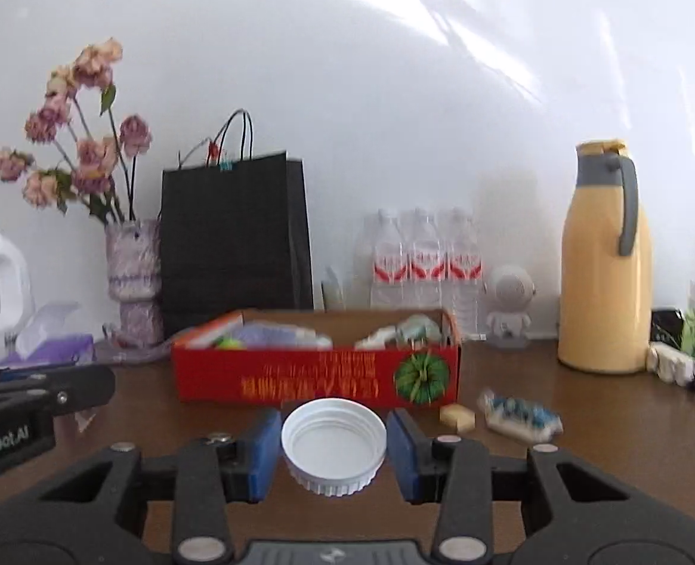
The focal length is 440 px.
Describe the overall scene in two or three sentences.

A robot gripper holds a round white cap in front of a brown tabletop. Behind it are a red open box with items inside, a vase of pink flowers, a black bag, clear bottles, a small white figurine and a yellow jug with a grey handle. A plain white wall forms the background.

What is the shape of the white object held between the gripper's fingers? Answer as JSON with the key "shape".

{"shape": "round"}

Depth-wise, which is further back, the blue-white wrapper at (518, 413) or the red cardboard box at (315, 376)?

red cardboard box

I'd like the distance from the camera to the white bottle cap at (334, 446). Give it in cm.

13.3

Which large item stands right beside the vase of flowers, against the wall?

A black paper bag

